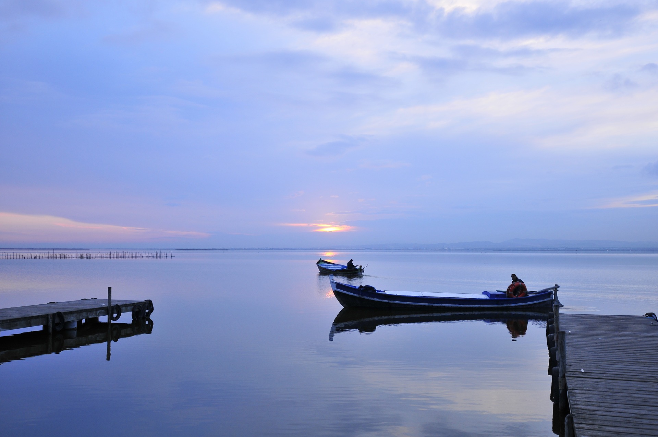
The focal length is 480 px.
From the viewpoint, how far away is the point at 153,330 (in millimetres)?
19922

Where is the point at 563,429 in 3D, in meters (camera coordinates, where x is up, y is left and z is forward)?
(-4.16, -4.62, 9.41)

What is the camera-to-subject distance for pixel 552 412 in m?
10.4

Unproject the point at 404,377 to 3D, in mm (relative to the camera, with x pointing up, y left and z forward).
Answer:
(-4247, -2032, 12797)

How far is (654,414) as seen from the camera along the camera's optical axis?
689 cm

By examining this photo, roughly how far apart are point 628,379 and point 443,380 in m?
4.65

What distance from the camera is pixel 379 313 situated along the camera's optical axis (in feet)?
82.2

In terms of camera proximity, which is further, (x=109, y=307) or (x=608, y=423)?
(x=109, y=307)

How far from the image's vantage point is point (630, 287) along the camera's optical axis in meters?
43.8

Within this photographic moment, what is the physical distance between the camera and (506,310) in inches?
998

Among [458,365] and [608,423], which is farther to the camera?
[458,365]

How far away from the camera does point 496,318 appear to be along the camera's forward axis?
24422 millimetres

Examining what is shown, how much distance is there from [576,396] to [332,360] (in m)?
8.10

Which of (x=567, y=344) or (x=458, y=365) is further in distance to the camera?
(x=458, y=365)

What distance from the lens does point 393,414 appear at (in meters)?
9.83

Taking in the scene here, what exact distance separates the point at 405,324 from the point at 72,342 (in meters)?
13.7

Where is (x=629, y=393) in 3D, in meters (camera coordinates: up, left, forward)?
(-2.88, -4.94, 7.87)

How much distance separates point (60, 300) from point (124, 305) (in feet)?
41.4

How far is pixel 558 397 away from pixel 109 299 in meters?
16.6

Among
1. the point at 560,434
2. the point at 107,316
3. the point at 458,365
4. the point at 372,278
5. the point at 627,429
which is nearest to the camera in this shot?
the point at 627,429

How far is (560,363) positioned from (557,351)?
63.6 inches

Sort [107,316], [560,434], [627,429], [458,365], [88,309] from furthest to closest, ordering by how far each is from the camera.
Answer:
[107,316]
[88,309]
[458,365]
[560,434]
[627,429]

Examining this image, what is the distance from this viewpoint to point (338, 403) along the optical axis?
1054 centimetres
